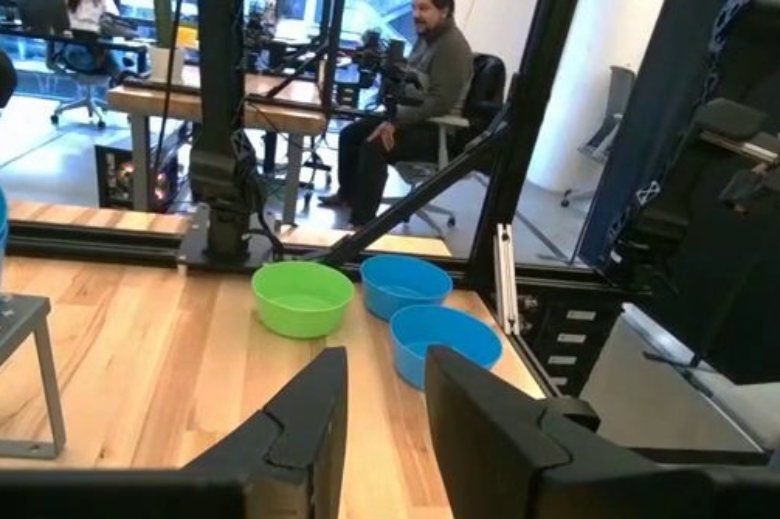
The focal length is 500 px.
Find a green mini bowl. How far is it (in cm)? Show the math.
Position in the image: (304, 293)
Endpoints: (256, 300), (351, 300)
Span in the image = 351 − 256 = 95 px
Real span ≈ 11.0 cm
Depth = focal length × real span / span in the image = 500 × 11.0 / 95 = 57.9 cm
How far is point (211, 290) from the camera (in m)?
0.64
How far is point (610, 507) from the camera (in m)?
0.05
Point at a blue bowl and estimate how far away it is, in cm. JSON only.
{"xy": [405, 281], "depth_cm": 67.7}
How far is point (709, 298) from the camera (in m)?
2.03
